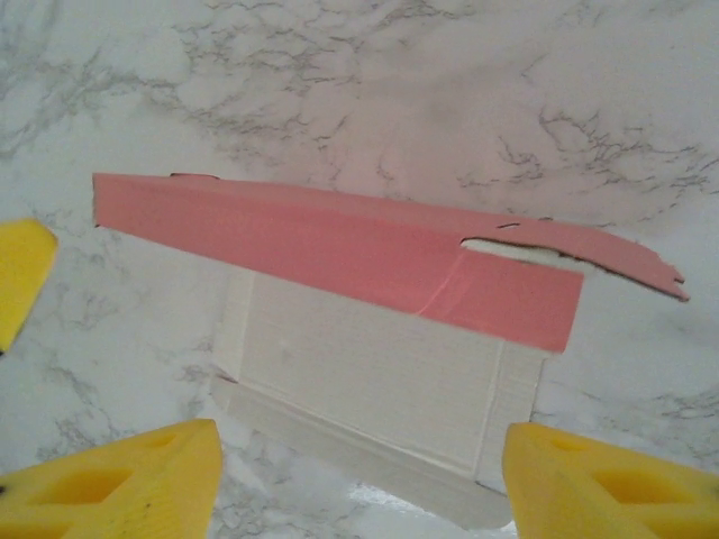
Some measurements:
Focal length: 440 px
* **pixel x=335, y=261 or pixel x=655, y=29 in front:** pixel x=335, y=261
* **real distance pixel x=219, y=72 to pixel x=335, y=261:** 0.287 m
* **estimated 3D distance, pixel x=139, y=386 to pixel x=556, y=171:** 0.384 m
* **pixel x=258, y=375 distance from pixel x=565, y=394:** 0.213 m
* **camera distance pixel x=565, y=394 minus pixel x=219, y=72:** -0.123 m
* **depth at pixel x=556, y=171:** 0.243 m
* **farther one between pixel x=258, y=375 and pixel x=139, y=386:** pixel x=139, y=386
